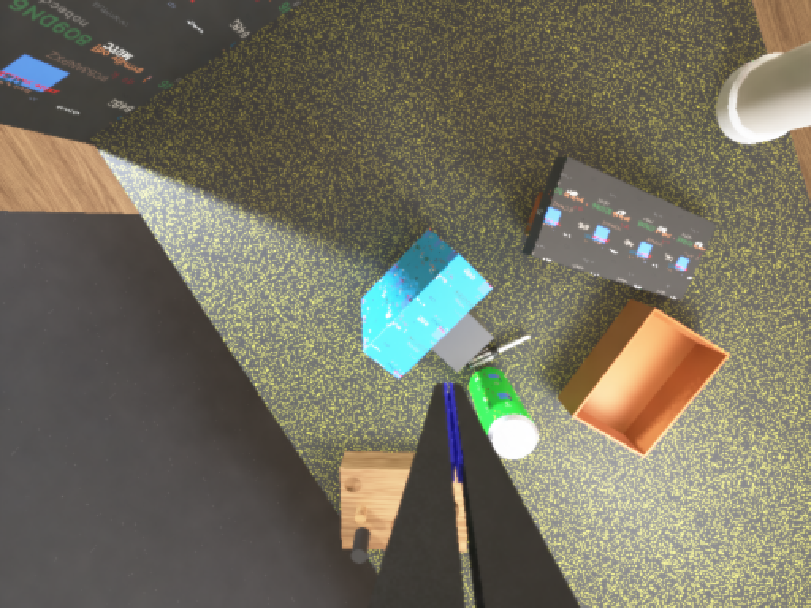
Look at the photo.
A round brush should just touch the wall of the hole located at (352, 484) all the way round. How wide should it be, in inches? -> Around 0.9 inches.
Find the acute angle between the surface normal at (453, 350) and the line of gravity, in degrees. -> Around 0 deg.
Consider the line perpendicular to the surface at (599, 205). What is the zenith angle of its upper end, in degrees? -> Around 21 deg.
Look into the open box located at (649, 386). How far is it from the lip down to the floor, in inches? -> Around 1.9 inches.
